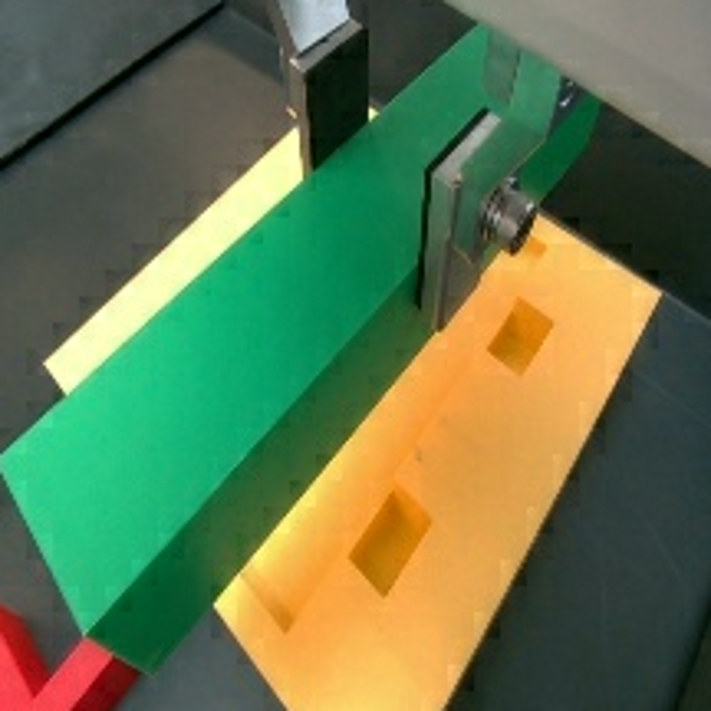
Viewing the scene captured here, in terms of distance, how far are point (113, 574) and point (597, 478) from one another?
0.837 feet

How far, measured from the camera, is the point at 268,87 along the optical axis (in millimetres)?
457

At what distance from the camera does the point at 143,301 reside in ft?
0.929

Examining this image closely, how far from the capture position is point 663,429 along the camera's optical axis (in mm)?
288

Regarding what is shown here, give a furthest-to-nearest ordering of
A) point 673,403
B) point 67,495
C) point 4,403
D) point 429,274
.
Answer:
point 4,403, point 673,403, point 429,274, point 67,495

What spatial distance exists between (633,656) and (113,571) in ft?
0.784

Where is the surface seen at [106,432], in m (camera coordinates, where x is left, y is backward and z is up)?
(0.051, -0.106, -0.012)

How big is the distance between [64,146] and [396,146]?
1.327ft

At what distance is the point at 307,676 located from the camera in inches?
7.64

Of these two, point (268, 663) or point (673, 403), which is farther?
point (673, 403)

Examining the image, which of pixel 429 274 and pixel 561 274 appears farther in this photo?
pixel 561 274

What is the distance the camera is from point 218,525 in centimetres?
10.8

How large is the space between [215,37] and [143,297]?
30.2 centimetres

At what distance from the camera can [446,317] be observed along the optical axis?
0.430 feet

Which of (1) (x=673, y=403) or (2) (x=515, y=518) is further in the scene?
(1) (x=673, y=403)

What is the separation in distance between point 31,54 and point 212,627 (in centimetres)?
40.7

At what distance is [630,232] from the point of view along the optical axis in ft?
1.078

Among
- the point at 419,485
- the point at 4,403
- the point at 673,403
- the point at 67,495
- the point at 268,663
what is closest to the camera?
the point at 67,495

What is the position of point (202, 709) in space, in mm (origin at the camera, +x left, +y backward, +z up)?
(72, -241, -124)

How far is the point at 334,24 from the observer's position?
5.11 inches

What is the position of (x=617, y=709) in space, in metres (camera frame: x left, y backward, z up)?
(-0.118, -0.230, -0.120)

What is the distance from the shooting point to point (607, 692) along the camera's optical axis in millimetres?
233

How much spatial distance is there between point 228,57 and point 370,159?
1.315ft
